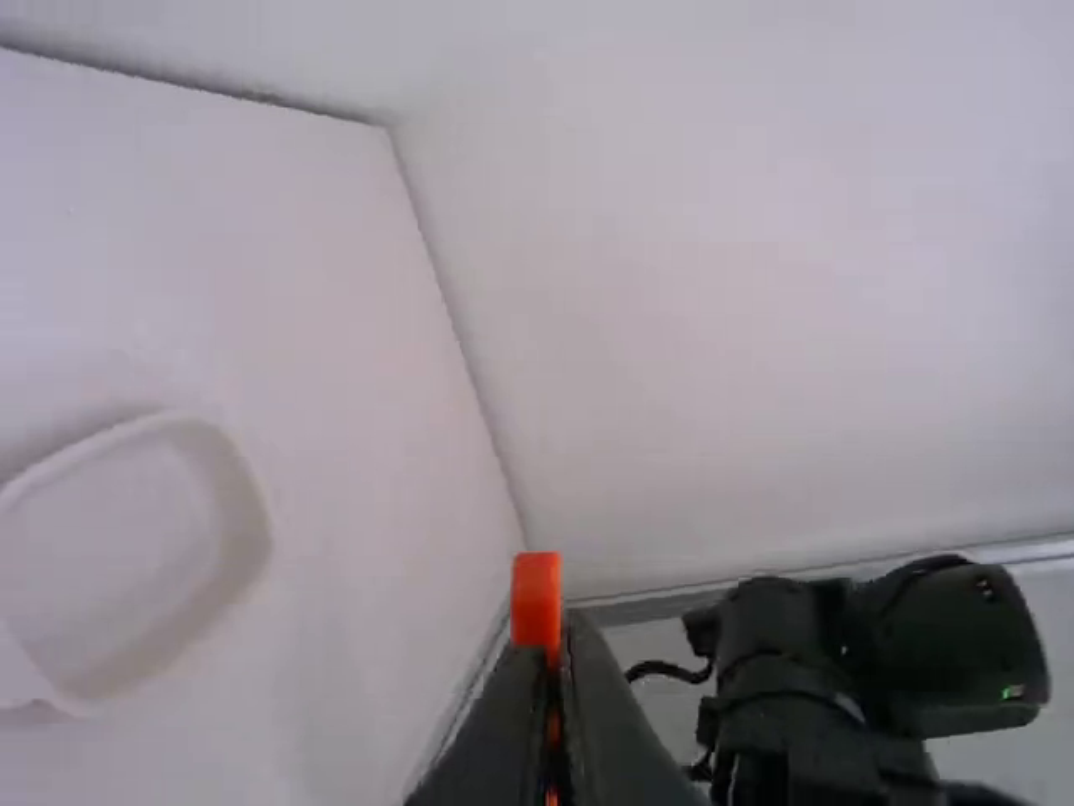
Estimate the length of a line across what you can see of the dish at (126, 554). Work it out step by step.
Real size ≈ 15.8 cm
Edges: (135, 420), (135, 684)
Size in the image = 684 - 420 = 264 px
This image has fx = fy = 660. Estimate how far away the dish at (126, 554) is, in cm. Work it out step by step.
Distance = focal length * real size / size in the image = 660 * 15.8 / 264 = 39.5 cm
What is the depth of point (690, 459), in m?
0.942
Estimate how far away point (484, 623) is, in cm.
86.1
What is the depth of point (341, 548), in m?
0.626
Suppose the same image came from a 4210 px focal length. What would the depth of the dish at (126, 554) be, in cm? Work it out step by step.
Distance = focal length * real size / size in the image = 4210 * 15.8 / 264 = 252.0 cm
